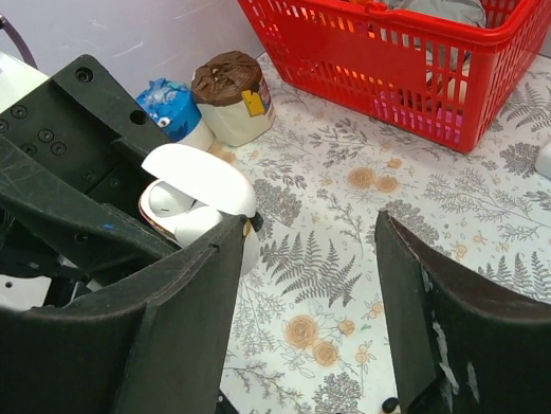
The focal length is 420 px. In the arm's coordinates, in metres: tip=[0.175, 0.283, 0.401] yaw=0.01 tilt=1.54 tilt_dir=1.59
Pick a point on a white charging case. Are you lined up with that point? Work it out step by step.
White charging case: pixel (219, 189)
Spot straight below the gripper: (398, 407)
Gap right in the image ~ -0.030 m
Gap up in the image ~ 0.011 m
Image right, in the arm's axes = (cos(yaw), sin(yaw)) = (cos(0.01), sin(0.01)) = (1.000, 0.010)
Image up, in the arm's axes = (-sin(yaw), cos(yaw)) = (-0.010, 1.000)
Move = gap right * image right + gap up * image up = -0.030 * (1.000, 0.010) + 0.011 * (-0.010, 1.000) = (-0.030, 0.011) m
New position = tip + move = (0.175, 0.283) + (-0.030, 0.011) = (0.145, 0.294) m
Length of the move = sqrt((-0.030)**2 + 0.011**2) = 0.032 m
Lined up (within 0.02 m)? 0.032 >= 0.02, so no
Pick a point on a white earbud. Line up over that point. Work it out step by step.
White earbud: pixel (169, 201)
Spot straight below the gripper: (398, 407)
Gap right in the image ~ -0.054 m
Gap up in the image ~ 0.013 m
Image right, in the arm's axes = (cos(yaw), sin(yaw)) = (cos(0.01), sin(0.01)) = (1.000, 0.010)
Image up, in the arm's axes = (-sin(yaw), cos(yaw)) = (-0.010, 1.000)
Move = gap right * image right + gap up * image up = -0.054 * (1.000, 0.010) + 0.013 * (-0.010, 1.000) = (-0.054, 0.012) m
New position = tip + move = (0.175, 0.283) + (-0.054, 0.012) = (0.121, 0.295) m
Length of the move = sqrt((-0.054)**2 + 0.012**2) = 0.055 m
Lined up before moving (within 0.02 m)? 0.055 >= 0.02, so no
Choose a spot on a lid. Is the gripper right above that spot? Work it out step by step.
Lid: pixel (190, 169)
Spot straight below the gripper: (398, 407)
Gap right in the image ~ -0.042 m
Gap up in the image ~ 0.020 m
Image right, in the arm's axes = (cos(yaw), sin(yaw)) = (cos(0.01), sin(0.01)) = (1.000, 0.010)
Image up, in the arm's axes = (-sin(yaw), cos(yaw)) = (-0.010, 1.000)
Move = gap right * image right + gap up * image up = -0.042 * (1.000, 0.010) + 0.020 * (-0.010, 1.000) = (-0.042, 0.020) m
New position = tip + move = (0.175, 0.283) + (-0.042, 0.020) = (0.133, 0.303) m
Length of the move = sqrt((-0.042)**2 + 0.020**2) = 0.047 m
Lined up (within 0.02 m)? 0.047 >= 0.02, so no
